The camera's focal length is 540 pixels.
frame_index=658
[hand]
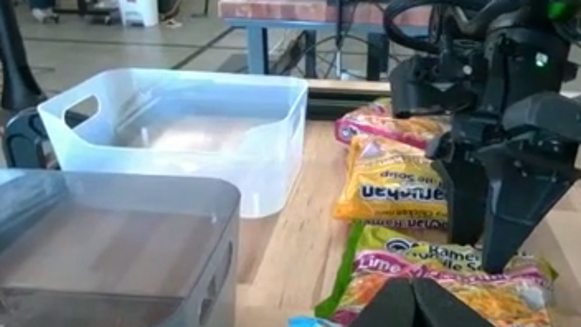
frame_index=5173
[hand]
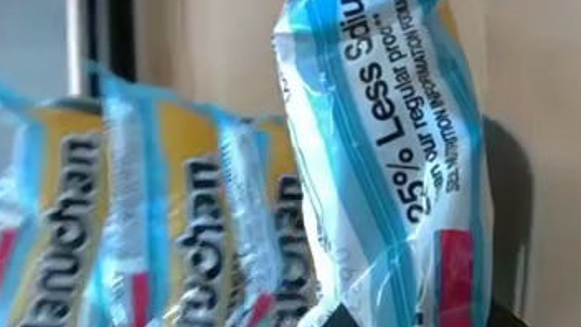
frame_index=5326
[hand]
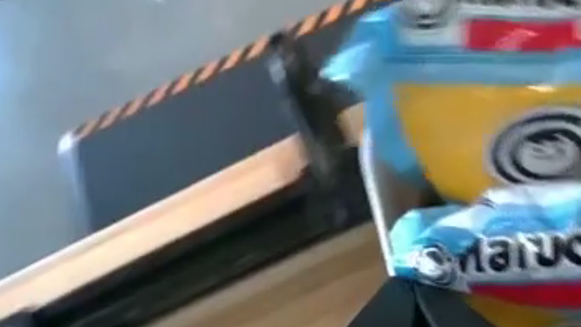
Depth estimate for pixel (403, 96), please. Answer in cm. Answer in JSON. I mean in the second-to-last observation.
{"result_cm": 8.0}
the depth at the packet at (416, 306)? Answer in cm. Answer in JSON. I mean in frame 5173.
{"result_cm": 6.8}
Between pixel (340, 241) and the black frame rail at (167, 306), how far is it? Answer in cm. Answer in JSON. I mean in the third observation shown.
{"result_cm": 6.9}
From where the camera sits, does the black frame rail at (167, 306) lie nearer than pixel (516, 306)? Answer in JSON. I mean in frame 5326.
{"result": false}
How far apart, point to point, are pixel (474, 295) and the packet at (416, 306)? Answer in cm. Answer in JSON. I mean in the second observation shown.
{"result_cm": 0.8}
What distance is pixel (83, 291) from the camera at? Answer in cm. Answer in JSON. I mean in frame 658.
{"result_cm": 35.8}
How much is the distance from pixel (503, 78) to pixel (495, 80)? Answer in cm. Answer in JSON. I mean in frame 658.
{"result_cm": 0.6}
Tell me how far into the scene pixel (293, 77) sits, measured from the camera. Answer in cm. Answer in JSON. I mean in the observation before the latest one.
{"result_cm": 8.6}
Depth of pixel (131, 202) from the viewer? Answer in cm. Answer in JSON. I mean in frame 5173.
{"result_cm": 19.9}
